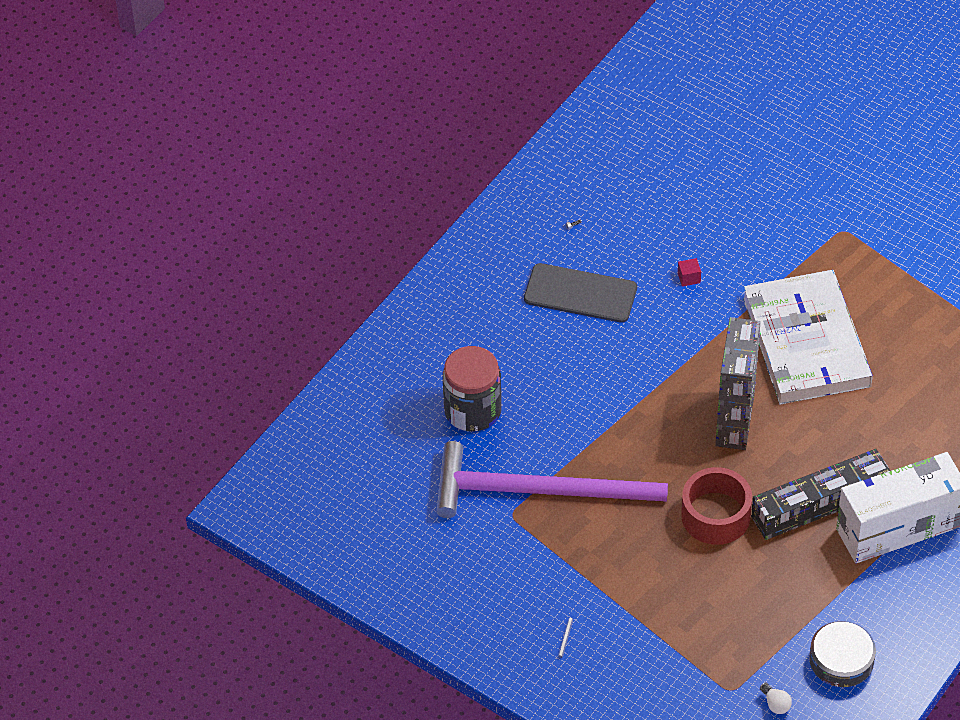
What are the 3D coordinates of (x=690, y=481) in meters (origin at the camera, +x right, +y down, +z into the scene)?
(0.284, 0.164, 4.195)

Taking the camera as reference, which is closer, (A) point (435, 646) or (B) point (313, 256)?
(A) point (435, 646)

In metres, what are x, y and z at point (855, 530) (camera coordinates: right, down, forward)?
(0.499, 0.226, 4.121)

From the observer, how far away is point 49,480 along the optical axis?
5.401 m

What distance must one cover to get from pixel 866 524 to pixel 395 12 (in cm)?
225.4

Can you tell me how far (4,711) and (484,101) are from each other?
5.077ft

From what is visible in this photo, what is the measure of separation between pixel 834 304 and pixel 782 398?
0.567 ft

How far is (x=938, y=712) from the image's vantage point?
508.7 centimetres

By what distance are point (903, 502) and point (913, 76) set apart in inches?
33.69

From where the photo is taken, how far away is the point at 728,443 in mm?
4276

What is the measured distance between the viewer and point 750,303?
440.1 cm

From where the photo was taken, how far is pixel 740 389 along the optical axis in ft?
13.688

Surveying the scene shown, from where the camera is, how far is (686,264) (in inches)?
175.10

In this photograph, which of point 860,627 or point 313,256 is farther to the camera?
point 313,256

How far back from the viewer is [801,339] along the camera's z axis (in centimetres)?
436.1

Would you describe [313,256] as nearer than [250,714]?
No

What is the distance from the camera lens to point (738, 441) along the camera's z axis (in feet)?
14.002
